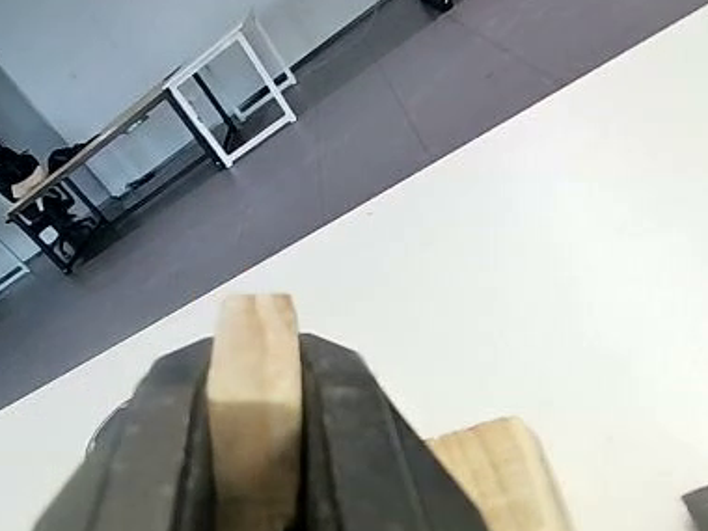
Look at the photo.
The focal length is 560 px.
- how far is it pixel 116,423 to pixel 367,209
[A] 36 centimetres
[B] 55 centimetres
- A
- Of the two, pixel 531,418 and pixel 94,505, which is closest to the camera?
[A] pixel 531,418
[B] pixel 94,505
- B
- Looking at this photo, what's the depth of pixel 116,423?
[A] 30 centimetres
[B] 7 centimetres
[C] 14 centimetres
- B
- In terms of distance to the camera, which is greater: pixel 394,420 or pixel 494,323?
[A] pixel 494,323
[B] pixel 394,420
- A
- Would you say pixel 367,209 sits under 30 centimetres away from the camera?
[A] No
[B] Yes
- A
- I'd like to know the distance between pixel 94,505 and pixel 494,323.
[A] 42 centimetres
[B] 78 centimetres
[C] 22 centimetres
[D] 12 centimetres
- C
- What's the depth to pixel 617,79?
[A] 36 centimetres
[B] 173 centimetres
[C] 79 centimetres
- A
